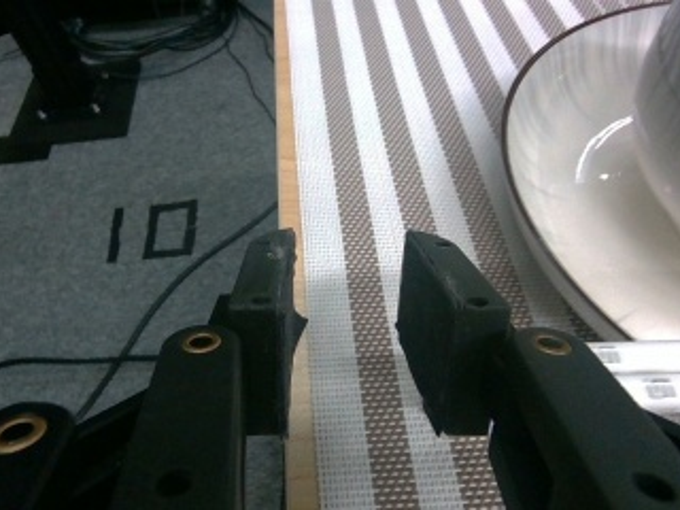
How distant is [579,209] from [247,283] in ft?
0.420

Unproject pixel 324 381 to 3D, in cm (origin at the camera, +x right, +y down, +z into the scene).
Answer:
(-0.5, 3.8, 13.8)

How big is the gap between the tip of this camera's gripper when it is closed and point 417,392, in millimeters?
45

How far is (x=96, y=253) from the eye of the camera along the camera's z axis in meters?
0.920

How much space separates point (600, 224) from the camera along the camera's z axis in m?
0.161

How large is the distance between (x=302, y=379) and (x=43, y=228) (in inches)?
40.90

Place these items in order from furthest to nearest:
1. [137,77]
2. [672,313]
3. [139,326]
[137,77], [139,326], [672,313]

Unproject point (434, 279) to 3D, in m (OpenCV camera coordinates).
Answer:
(0.017, 0.005, 0.087)

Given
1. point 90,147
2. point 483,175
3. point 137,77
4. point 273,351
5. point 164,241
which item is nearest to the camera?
point 273,351

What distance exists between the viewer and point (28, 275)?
2.928 ft

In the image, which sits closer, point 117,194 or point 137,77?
point 117,194

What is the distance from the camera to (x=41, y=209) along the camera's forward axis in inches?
38.77

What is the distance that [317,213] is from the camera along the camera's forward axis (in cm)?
17.4

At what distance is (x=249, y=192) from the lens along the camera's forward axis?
3.297 feet

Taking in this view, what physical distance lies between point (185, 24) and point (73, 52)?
1.187 ft

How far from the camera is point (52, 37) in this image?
99.2 cm

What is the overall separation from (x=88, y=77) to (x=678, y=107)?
132.2 cm

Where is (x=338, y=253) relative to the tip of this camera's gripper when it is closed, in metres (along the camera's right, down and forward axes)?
(-0.002, -0.008, 0.050)

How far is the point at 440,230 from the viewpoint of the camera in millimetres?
169

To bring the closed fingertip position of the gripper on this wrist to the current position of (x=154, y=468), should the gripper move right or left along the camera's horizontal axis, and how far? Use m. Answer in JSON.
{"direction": "left", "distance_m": 0.021}

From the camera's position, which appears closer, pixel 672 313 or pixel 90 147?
pixel 672 313

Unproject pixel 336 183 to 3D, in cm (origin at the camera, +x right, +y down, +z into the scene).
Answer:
(-0.2, -2.8, 18.2)

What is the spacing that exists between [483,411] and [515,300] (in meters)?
0.079

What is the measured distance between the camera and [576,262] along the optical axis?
146 mm

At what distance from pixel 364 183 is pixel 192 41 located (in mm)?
1361

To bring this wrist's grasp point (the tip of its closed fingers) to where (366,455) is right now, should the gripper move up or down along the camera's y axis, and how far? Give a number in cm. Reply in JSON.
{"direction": "down", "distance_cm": 4.7}

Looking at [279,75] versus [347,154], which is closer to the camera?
[347,154]
